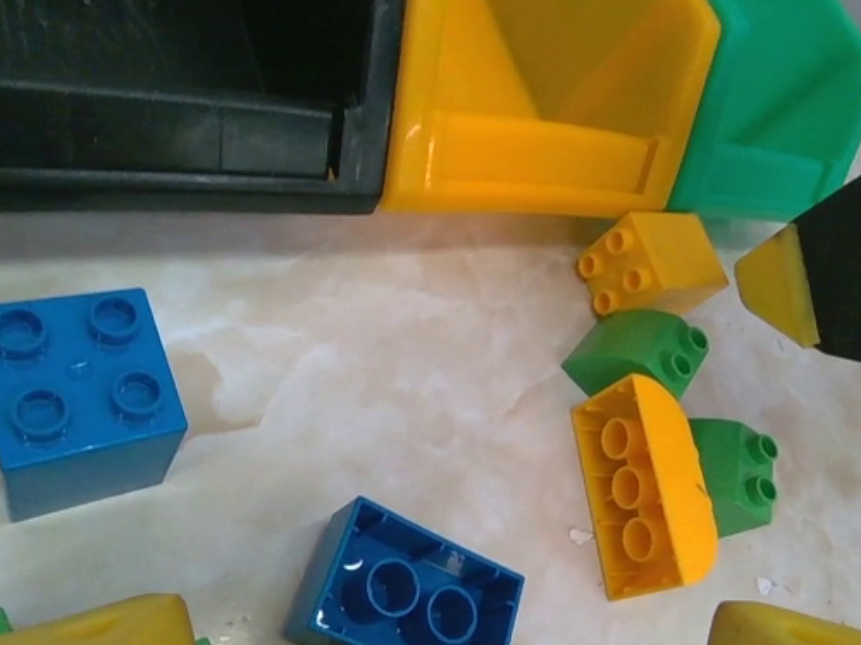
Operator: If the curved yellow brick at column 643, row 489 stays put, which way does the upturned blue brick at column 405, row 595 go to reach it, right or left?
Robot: right
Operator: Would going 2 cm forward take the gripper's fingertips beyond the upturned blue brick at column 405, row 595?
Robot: no
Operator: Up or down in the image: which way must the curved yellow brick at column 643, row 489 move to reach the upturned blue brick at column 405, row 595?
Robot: down
